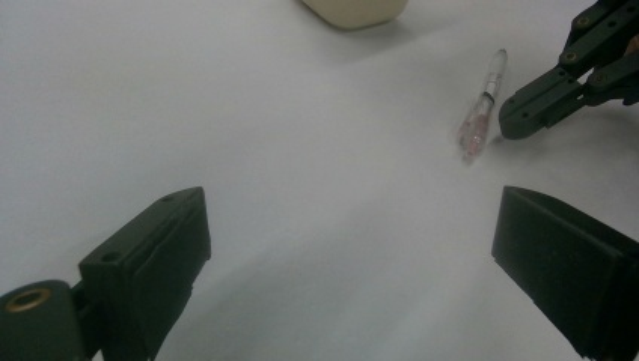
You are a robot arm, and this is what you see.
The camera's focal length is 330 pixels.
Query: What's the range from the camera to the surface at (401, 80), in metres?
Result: ~0.228 m
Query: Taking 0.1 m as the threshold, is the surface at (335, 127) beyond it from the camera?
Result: Yep
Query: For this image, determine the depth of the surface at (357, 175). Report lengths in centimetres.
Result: ~16.9 cm
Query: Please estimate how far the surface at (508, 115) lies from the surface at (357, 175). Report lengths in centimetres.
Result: ~9.6 cm
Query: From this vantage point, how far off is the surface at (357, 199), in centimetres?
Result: ~16.0 cm
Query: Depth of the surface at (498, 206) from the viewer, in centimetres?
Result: ~17.4 cm
